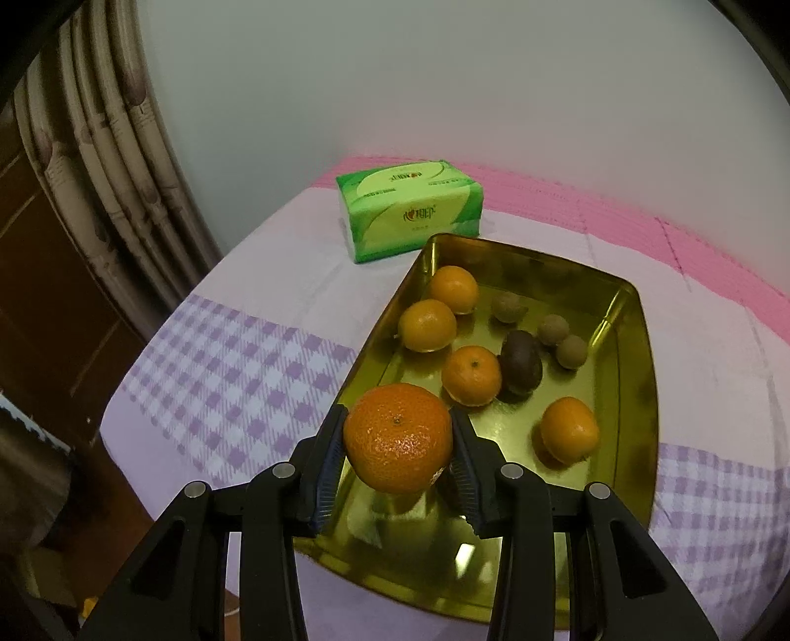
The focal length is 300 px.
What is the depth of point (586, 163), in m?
0.34
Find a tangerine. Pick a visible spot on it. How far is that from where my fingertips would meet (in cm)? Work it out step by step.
Where the fingertips would meet: pixel (395, 413), depth ≈ 13.1 cm
Tangerine: pixel (397, 438), depth ≈ 9.3 cm
Forward = object depth − fingertip depth = 9.3 − 13.1 = -3.8 cm
Right of the fingertips ≈ 0.1 cm
Down from the fingertips ≈ -0.1 cm
Straight-line distance = √(forward² + right² + down²) = √((-3.8)² + 0.1² + (-0.1)²) = 3.8 cm
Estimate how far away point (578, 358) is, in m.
0.19
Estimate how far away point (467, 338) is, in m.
0.23
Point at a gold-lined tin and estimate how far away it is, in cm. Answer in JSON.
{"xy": [637, 374], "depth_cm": 15.7}
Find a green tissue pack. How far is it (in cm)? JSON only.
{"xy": [409, 214], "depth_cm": 26.4}
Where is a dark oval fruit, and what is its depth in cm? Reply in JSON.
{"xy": [519, 362], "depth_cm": 17.3}
